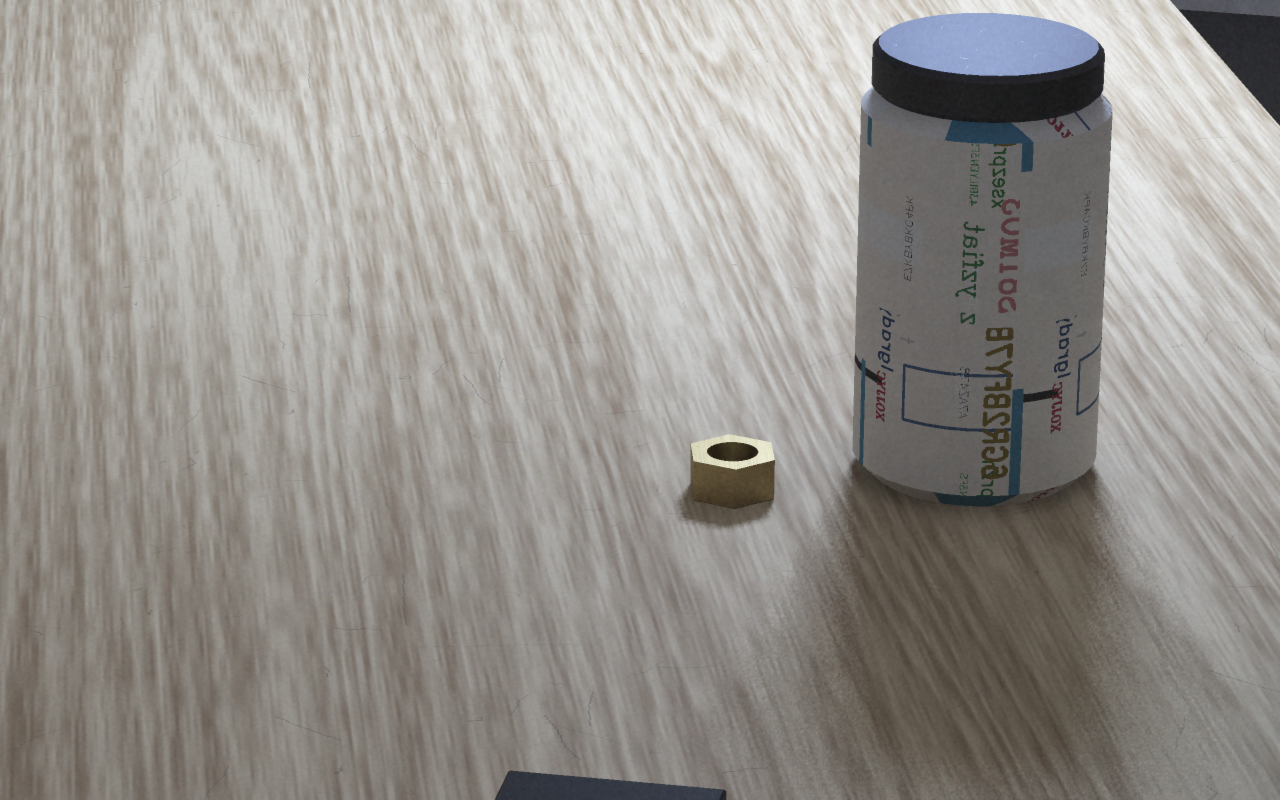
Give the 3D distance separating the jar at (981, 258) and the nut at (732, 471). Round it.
0.1 m.
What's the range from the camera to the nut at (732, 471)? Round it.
1.3 m.
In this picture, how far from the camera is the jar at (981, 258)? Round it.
1.3 m.
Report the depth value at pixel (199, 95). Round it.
1.7 m.
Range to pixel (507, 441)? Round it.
1.4 m.
